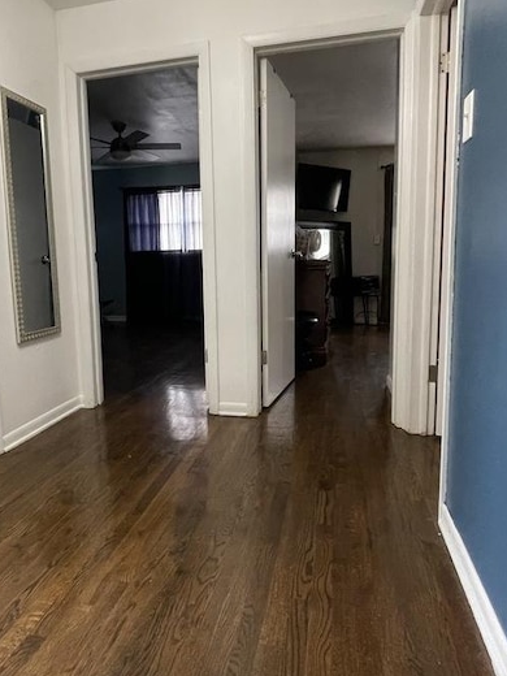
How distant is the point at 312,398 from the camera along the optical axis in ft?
10.1

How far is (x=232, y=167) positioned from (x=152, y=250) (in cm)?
423

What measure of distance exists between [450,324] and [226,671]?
3.83ft

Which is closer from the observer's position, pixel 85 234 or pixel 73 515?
pixel 73 515

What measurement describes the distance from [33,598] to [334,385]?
2.42 metres

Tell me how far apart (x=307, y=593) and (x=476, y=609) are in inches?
16.5

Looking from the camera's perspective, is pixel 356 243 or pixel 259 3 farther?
pixel 356 243

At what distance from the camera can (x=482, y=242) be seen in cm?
124

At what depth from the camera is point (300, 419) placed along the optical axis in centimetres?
269

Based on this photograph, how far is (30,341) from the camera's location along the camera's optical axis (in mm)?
2456

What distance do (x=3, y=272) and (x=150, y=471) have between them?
1.21m

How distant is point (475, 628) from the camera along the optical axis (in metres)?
1.22

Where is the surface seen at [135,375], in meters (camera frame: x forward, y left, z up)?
(3.79, 0.97, -0.30)

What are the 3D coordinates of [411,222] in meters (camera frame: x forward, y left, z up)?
(2.35, -0.77, 0.57)

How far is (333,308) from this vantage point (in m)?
6.36

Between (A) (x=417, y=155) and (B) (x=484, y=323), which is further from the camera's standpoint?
(A) (x=417, y=155)

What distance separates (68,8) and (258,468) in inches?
107

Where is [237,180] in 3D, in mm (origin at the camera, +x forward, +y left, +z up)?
(2538, 96, 864)

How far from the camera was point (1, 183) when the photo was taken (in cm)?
221

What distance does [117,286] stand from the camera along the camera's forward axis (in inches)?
264

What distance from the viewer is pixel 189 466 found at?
6.98 feet

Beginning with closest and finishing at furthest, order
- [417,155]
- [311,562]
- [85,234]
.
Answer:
1. [311,562]
2. [417,155]
3. [85,234]

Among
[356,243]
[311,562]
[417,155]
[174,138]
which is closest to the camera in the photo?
[311,562]
